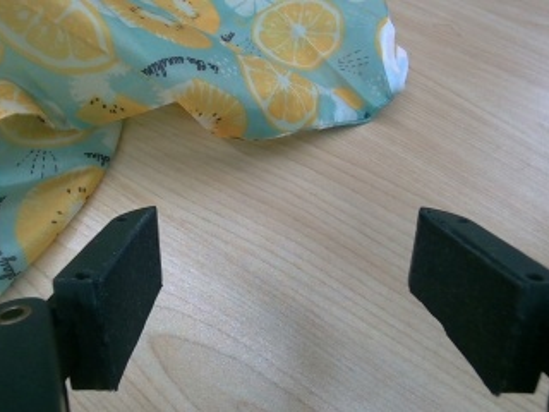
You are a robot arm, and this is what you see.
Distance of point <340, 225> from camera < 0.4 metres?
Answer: Yes
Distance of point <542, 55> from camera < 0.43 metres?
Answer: Yes
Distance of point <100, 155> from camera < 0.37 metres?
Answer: Yes
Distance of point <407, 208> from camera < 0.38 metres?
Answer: Yes
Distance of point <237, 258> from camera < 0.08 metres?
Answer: No
